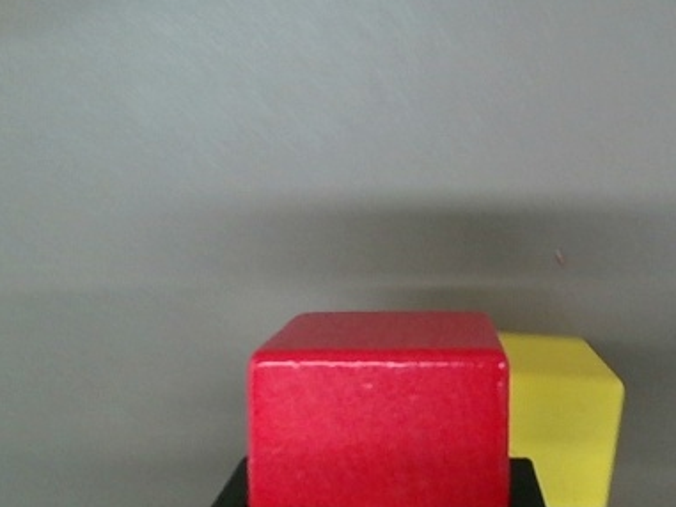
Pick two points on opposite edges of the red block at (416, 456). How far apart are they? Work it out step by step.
Actual size ≈ 4.9 cm
Endpoints: (249, 456), (508, 456)
Size in the image = 508 - 249 = 259 px
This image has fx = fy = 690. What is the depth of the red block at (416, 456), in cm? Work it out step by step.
Distance from the camera = focal length * actual size / size in the image = 690 * 4.9 / 259 = 13.1 cm
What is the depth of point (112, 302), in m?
0.26
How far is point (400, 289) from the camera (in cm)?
26.7
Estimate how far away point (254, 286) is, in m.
0.26
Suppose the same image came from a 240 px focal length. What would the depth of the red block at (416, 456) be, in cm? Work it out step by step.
Distance from the camera = focal length * actual size / size in the image = 240 * 4.9 / 259 = 4.5 cm
